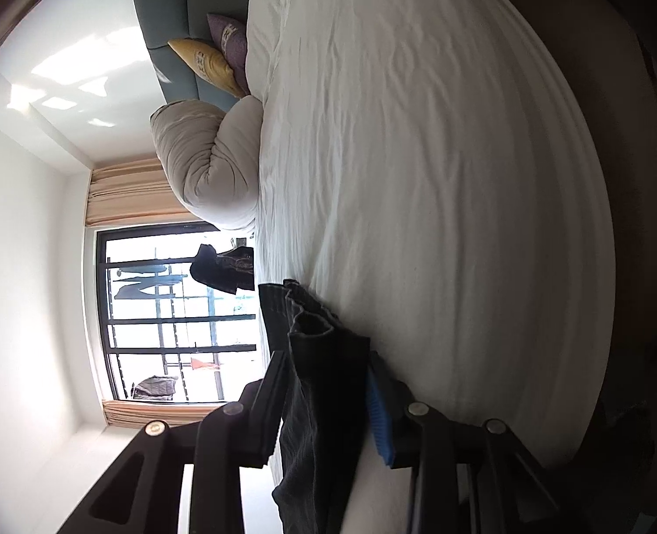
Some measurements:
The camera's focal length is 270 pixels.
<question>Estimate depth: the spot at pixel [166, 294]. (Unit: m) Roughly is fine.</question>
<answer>2.55 meters</answer>
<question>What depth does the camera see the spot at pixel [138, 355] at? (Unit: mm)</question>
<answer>2467 millimeters</answer>
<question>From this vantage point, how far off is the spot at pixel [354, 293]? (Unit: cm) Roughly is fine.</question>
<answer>15 centimeters</answer>
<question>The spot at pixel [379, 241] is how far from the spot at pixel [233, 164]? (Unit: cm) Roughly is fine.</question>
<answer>95 centimeters</answer>
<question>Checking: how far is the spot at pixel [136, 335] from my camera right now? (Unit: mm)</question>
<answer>2405 millimeters</answer>
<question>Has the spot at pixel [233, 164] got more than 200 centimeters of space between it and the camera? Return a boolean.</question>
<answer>false</answer>
